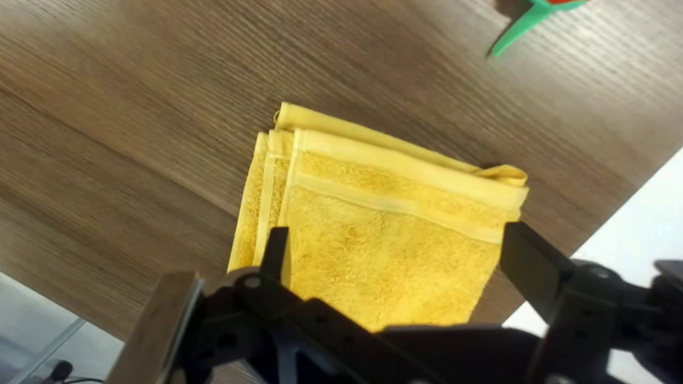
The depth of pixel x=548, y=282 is 12.5 centimetres.
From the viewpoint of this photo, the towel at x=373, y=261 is 29.0 centimetres away.
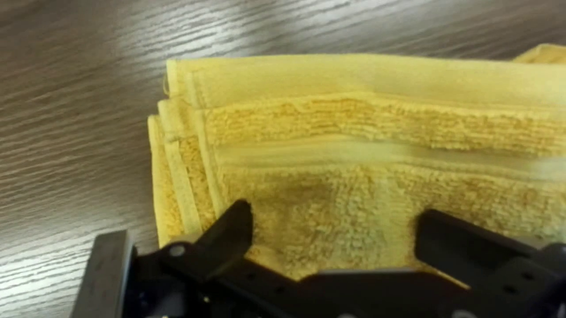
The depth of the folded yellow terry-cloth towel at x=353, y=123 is 13.4 centimetres.
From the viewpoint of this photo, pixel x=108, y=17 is 14.8 centimetres away.
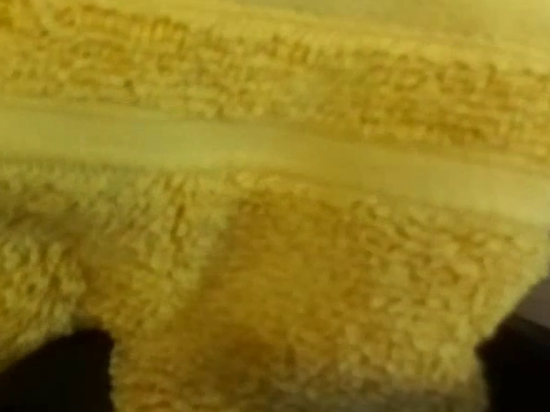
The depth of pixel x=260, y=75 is 11.4 centimetres.
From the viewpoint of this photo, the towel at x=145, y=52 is 10.7 centimetres away.
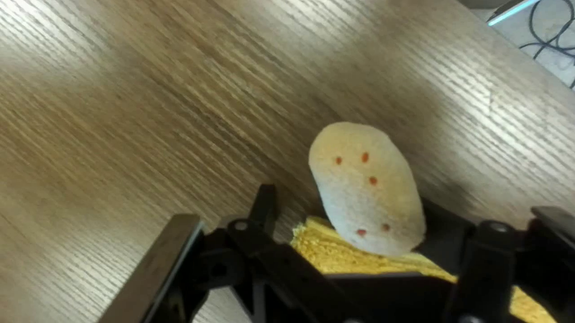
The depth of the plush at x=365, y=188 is 12.7 centimetres.
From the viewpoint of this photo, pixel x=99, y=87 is 16.6 centimetres away.
